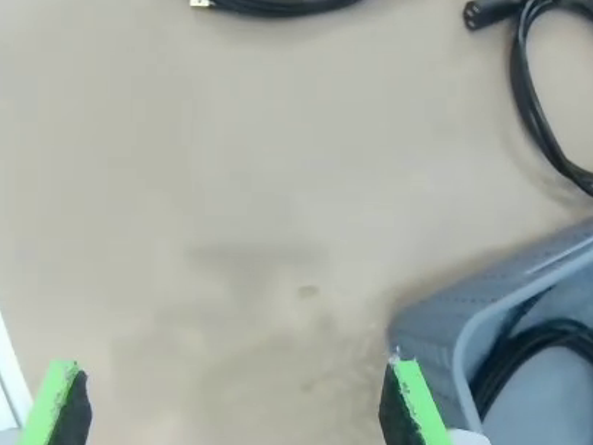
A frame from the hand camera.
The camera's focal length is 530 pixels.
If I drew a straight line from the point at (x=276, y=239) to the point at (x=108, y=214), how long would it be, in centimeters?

10.5

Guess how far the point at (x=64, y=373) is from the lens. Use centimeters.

11.3

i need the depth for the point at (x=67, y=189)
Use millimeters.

307

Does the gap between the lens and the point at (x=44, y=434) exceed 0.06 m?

yep

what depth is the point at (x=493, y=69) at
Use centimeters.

35.7

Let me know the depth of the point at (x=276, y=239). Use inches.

12.7

